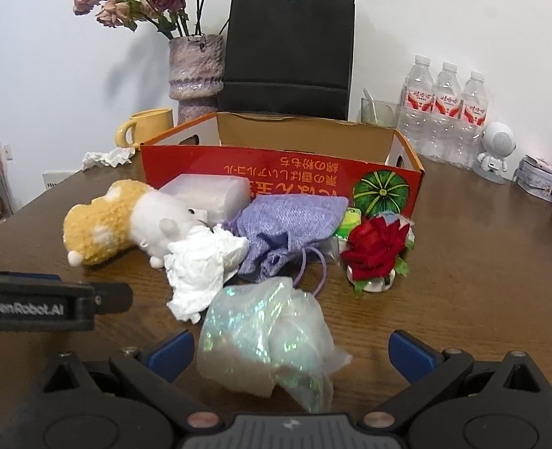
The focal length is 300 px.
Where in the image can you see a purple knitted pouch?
(288, 224)

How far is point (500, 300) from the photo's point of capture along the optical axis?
0.21 metres

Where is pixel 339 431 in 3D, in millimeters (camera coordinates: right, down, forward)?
(12, 40, 47)

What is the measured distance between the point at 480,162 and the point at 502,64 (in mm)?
250

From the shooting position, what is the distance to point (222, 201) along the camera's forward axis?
28.4 centimetres

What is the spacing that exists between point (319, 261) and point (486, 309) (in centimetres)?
15.8

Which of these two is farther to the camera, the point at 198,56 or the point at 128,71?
the point at 128,71

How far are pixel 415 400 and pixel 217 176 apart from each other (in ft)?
0.98

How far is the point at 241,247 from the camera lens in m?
0.21

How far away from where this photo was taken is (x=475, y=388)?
66mm

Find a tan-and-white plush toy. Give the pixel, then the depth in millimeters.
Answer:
[118,220], 243 millimeters

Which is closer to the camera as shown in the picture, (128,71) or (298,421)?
(298,421)

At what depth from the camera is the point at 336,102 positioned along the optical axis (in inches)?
20.67

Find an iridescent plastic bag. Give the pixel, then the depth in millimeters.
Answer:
(264, 340), 127 millimeters

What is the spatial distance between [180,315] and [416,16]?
0.69m

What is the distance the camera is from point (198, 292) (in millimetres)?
197

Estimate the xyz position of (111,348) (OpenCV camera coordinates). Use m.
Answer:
(-0.115, 0.081, 0.171)

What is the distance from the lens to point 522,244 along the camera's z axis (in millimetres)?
303

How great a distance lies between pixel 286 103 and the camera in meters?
0.56

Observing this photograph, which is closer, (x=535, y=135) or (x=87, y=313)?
(x=87, y=313)

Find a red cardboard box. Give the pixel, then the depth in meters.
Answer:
(276, 172), 0.317 meters
